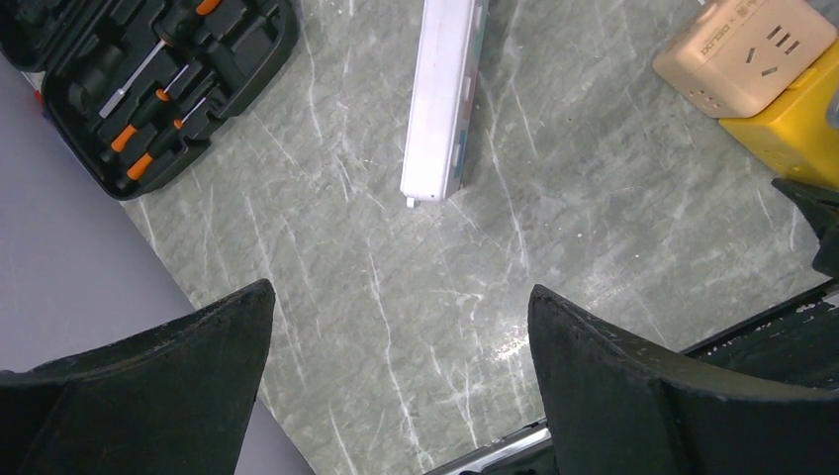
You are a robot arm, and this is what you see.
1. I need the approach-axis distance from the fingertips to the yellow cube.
4.3 inches
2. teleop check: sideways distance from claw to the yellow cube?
right 8.1 inches
